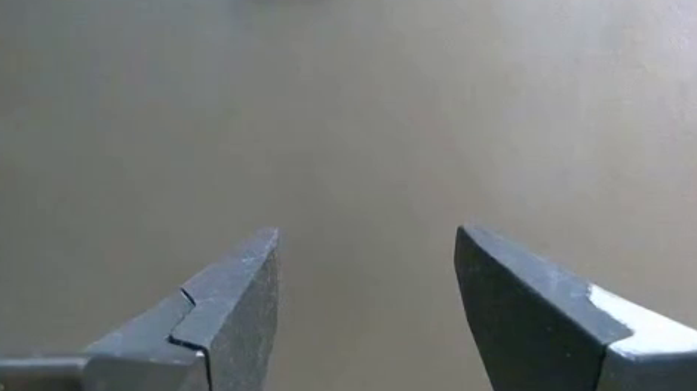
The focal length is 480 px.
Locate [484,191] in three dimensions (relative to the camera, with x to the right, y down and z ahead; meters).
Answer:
(0.076, -0.002, 0.273)

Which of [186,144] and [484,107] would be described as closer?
[186,144]

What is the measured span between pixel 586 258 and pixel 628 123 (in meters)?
0.09

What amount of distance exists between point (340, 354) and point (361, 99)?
0.448 ft

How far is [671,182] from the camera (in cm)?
29.4

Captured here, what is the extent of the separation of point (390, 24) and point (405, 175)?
90 mm

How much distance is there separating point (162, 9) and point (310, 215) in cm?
14.0

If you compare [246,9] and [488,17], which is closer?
[246,9]

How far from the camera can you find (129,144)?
9.65 inches

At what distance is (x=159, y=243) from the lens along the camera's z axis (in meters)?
0.24

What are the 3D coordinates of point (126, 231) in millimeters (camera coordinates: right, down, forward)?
(-112, 18, 240)

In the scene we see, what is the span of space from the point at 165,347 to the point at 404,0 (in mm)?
266

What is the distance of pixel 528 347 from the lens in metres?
0.08

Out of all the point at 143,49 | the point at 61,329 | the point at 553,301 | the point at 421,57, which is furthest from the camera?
the point at 421,57

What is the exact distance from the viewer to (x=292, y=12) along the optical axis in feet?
0.89

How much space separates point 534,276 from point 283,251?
18.3cm

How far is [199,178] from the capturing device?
24.9cm

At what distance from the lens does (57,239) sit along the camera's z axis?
0.766ft

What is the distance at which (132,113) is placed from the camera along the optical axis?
0.812ft

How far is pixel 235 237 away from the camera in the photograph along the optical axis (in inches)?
9.76

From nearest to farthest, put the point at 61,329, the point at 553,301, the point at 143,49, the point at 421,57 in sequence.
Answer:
the point at 553,301
the point at 61,329
the point at 143,49
the point at 421,57

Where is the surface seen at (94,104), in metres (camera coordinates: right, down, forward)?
(-0.133, -0.048, 0.245)

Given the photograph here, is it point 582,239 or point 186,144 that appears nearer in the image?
point 186,144
